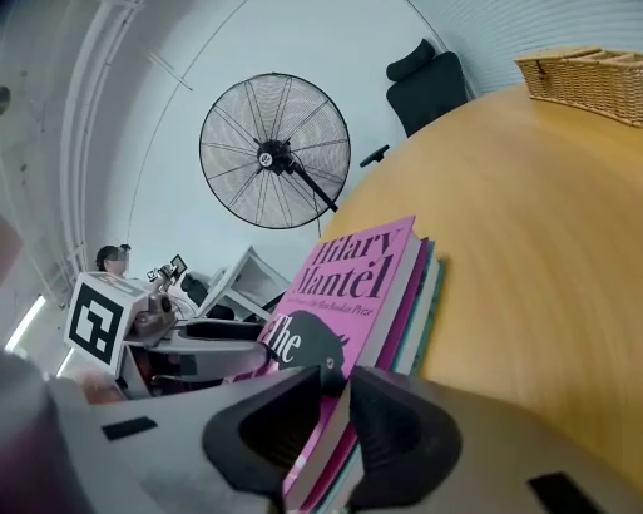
Question: Is the spot at (x=237, y=282) farther from the camera than the pink book @ (x=357, y=276)? Reply YES or NO.
Answer: YES

Question: Measure the straight-line distance from the teal book @ (x=431, y=296) to the pink book @ (x=357, y=276). [millimeters] Answer in a sentence.
Answer: The straight-line distance between the teal book @ (x=431, y=296) and the pink book @ (x=357, y=276) is 69 mm.

Question: Check: the spot at (x=188, y=129) nearer than 3000 mm to camera? Reply YES or NO.
Answer: YES

Question: The spot at (x=465, y=222) — depth, in millimeters? Answer in a sentence.
Answer: The distance between the lens and the spot at (x=465, y=222) is 179 mm.

